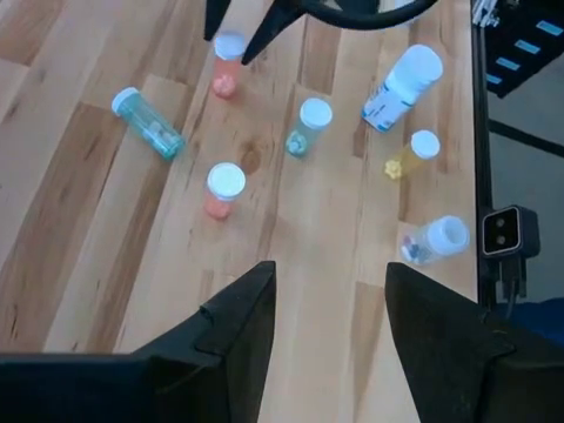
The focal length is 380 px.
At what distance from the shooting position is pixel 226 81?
1.163 feet

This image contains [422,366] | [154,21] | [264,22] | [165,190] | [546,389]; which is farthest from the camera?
[154,21]

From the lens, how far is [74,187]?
0.31m

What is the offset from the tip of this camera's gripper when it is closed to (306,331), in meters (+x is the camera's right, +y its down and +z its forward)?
(0.005, 0.082, 0.213)

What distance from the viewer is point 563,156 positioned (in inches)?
69.93

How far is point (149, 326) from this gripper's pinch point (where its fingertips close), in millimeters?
227

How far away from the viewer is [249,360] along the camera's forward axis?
73 millimetres

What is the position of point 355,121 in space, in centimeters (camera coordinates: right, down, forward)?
(7.9, -9.6, 40.5)

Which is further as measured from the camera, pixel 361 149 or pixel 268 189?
pixel 361 149

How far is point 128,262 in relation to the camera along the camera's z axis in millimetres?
303

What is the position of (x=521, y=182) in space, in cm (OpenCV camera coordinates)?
(107.3, -12.9, 163.8)

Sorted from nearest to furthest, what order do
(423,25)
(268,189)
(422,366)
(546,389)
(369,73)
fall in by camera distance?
(546,389) → (422,366) → (268,189) → (369,73) → (423,25)

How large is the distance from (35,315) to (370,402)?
267 mm

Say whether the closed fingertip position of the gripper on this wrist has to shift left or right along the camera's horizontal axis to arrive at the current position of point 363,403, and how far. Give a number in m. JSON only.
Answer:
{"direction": "right", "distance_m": 0.053}

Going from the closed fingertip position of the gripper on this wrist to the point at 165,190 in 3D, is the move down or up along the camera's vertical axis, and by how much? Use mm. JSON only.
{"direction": "up", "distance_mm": 37}

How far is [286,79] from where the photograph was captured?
399mm

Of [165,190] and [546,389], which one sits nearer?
[546,389]

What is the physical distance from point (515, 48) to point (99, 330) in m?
0.76

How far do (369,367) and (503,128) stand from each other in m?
1.78

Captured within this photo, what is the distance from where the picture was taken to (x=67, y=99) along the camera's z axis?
1.089 feet

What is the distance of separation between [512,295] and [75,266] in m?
0.39

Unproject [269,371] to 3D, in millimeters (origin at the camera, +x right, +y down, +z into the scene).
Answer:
(-9, 128, 304)

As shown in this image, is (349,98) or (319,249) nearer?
(319,249)

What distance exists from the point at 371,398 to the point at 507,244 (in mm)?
196

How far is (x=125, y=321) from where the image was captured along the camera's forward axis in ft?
0.95

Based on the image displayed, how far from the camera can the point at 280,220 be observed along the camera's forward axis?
1.139 feet

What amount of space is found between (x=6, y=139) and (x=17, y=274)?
0.11 metres
